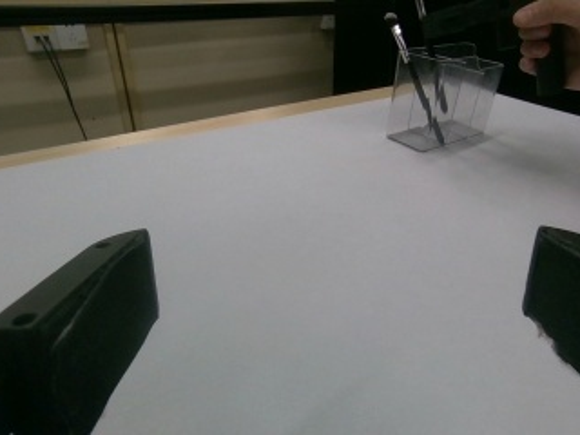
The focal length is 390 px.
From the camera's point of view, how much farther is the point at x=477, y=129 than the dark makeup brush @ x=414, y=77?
It's 6.8 centimeters deeper.
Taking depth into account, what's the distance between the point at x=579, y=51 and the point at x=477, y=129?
It's about 13.7 centimeters.
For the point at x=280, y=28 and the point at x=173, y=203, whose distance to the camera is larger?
Looks like the point at x=280, y=28.
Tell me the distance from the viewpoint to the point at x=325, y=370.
About 20.3 centimeters from the camera.
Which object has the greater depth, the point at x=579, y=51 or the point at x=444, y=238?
The point at x=579, y=51.
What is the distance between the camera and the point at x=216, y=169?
Approximately 39.3 centimeters.
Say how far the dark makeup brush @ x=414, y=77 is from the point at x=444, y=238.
My estimate is 20.3 centimeters.
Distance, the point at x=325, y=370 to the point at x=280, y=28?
That's roughly 166.8 centimeters.
